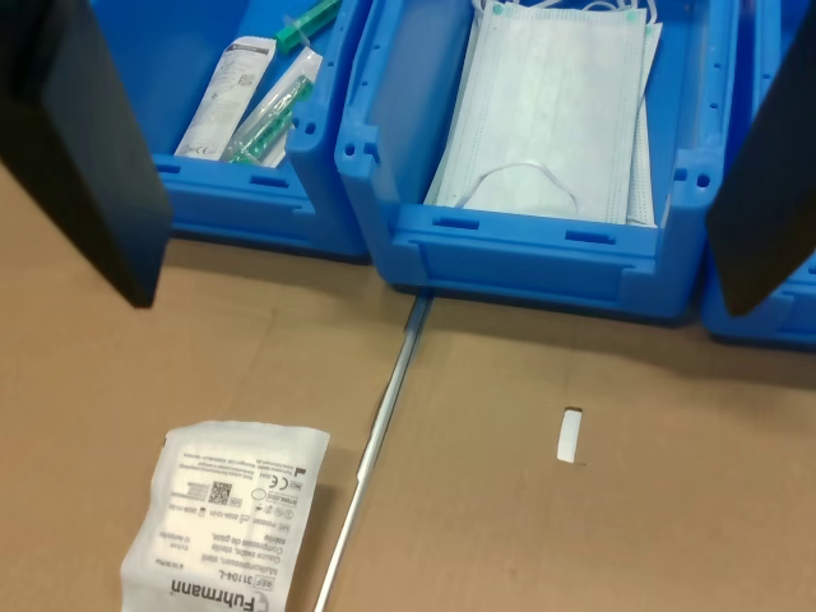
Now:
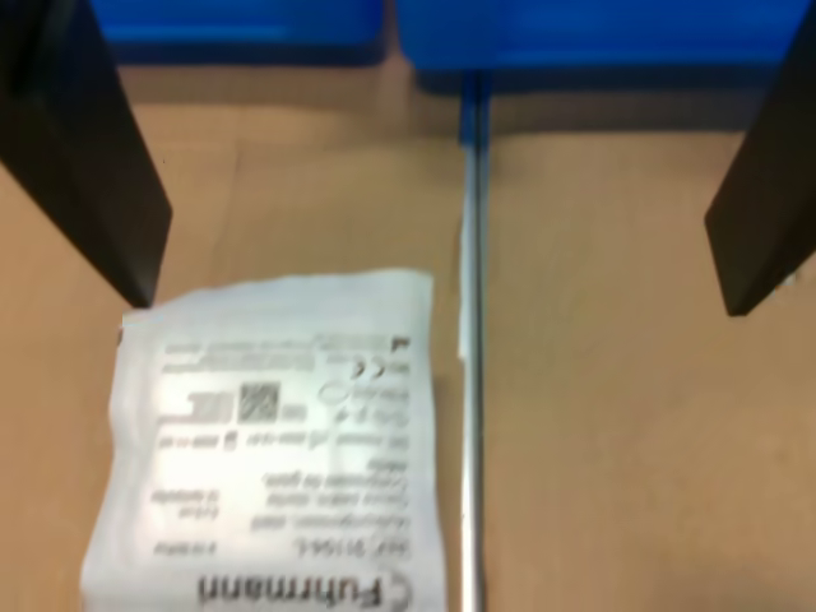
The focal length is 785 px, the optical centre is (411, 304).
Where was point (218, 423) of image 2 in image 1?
[198, 501]
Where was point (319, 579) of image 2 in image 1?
[226, 592]
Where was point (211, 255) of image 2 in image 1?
[238, 386]
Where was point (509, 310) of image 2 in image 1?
[396, 451]
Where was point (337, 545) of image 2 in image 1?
[238, 576]
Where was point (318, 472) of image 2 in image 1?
[238, 537]
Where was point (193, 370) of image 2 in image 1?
[193, 469]
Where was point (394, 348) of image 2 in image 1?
[296, 474]
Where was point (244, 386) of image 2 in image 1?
[214, 483]
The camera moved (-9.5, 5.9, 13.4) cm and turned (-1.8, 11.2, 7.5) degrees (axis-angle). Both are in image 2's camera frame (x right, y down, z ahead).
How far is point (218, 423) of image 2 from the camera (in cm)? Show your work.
In image 1: (198, 501)
Lens distortion: small
With the camera's turn undone = (198, 501) rotated by (1.8, -11.2, -7.5) degrees = (54, 527)
Shift in x = 54 - 218 = -164 px
Pixels from centre = 54 - 411 = -357 px
Depth = (focal length · move right - pixels from centre · move ahead) / shift = (785 · (-9.5) - (-357) · 13.4) / (-164) = (-7457.5 - (-4783.8)) / (-164) = -2673.7 / (-164) = 16.3 cm
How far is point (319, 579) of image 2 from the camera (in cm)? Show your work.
In image 1: (226, 592)
Lens distortion: small
With the camera's turn undone = (226, 592) rotated by (1.8, -11.2, -7.5) degrees = (99, 615)
Shift in x = 99 - 319 = -220 px
Pixels from centre = 99 - 411 = -312 px
Depth = (focal length · move right - pixels from centre · move ahead) / shift = (785 · (-9.5) - (-312) · 13.4) / (-220) = (-7457.5 - (-4180.8)) / (-220) = -3276.7 / (-220) = 14.9 cm
